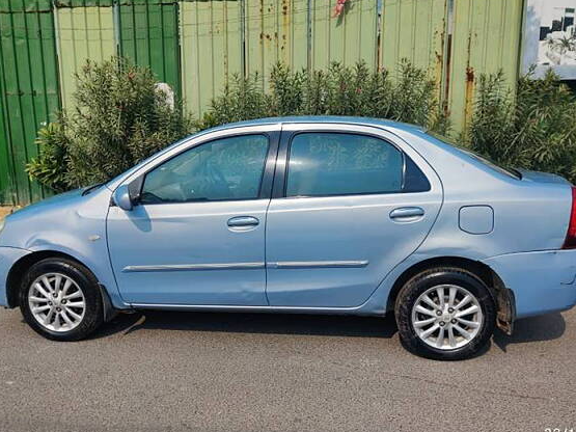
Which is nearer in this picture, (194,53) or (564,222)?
(564,222)

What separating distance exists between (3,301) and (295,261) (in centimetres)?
225

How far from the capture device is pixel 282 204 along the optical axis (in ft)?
12.0

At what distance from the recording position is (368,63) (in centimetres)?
838

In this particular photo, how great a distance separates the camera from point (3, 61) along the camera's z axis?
8.89 meters

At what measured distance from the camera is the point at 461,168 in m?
3.58

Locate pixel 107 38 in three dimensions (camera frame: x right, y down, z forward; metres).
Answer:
(-2.90, -2.84, 8.72)

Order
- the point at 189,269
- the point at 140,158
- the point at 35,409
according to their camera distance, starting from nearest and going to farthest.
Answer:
the point at 35,409
the point at 189,269
the point at 140,158

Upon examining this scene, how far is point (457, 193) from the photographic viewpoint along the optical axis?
3512 mm

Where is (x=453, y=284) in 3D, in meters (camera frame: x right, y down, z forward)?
(1.10, 0.45, 3.58)

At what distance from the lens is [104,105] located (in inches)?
294

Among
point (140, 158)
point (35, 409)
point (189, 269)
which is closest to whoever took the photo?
point (35, 409)

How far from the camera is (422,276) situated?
3.62 meters

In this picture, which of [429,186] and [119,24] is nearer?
[429,186]

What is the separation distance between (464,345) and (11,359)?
10.4 feet

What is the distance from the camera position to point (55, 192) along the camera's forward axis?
9.02 metres

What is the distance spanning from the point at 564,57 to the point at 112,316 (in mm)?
7266

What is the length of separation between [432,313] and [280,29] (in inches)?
240

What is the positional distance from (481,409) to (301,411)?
104 cm

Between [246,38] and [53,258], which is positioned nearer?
[53,258]

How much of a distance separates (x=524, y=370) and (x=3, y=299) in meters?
3.77

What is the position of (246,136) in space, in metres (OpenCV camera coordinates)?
(-0.30, -0.57, 3.88)

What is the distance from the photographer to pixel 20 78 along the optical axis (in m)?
8.92
